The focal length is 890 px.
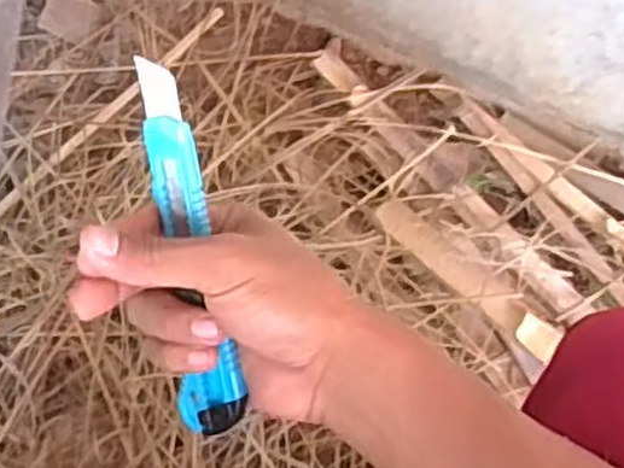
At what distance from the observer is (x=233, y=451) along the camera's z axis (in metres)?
0.72

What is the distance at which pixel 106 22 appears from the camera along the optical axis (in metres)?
1.04

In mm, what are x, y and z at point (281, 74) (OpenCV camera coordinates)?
(-33, -176, 980)

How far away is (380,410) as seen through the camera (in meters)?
0.36

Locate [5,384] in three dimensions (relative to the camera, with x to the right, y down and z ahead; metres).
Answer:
(-0.271, 0.133, 0.776)

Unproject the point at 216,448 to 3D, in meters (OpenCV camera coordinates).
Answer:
(-0.077, 0.173, 0.717)

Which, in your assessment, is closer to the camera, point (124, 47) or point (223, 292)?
point (223, 292)

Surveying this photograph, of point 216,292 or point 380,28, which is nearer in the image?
point 216,292

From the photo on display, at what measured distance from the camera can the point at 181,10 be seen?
3.337 ft

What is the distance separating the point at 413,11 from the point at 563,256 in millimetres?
306

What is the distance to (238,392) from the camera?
38.7 cm

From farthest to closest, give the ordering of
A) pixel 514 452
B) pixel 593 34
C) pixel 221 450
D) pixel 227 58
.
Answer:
pixel 227 58 > pixel 593 34 > pixel 221 450 > pixel 514 452

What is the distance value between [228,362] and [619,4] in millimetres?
611

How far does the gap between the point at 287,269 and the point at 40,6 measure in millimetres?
794

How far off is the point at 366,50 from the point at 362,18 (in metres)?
0.04

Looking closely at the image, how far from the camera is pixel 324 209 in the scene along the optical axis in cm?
87.9

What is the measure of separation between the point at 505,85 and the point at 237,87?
28.8 centimetres

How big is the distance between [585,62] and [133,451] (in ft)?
1.88

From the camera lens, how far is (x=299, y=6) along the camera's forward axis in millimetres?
1049

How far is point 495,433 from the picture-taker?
34.8 centimetres

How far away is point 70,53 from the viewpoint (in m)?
1.02

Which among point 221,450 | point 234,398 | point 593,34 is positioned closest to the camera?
point 234,398
